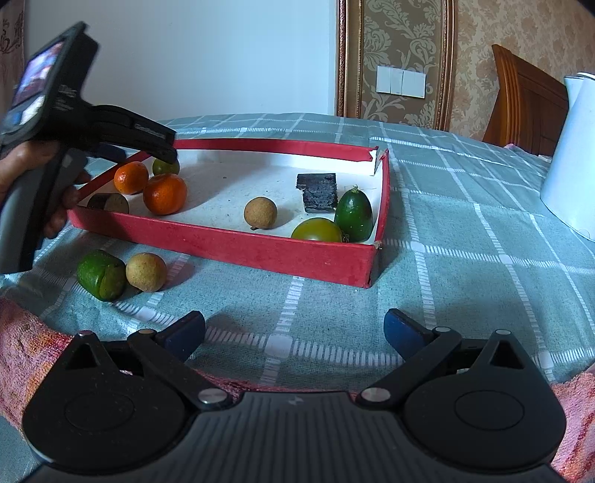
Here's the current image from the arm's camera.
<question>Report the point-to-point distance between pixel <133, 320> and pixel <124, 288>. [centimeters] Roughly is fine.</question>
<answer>3 cm.</answer>
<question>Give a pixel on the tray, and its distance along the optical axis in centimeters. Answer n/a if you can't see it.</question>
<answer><260, 253>, 18 cm</answer>
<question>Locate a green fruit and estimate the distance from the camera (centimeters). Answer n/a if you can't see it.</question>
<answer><101, 275>, 15 cm</answer>
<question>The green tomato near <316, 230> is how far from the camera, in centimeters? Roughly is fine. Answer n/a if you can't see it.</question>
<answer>18 cm.</answer>
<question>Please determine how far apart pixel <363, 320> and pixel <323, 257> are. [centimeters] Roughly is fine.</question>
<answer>5 cm.</answer>
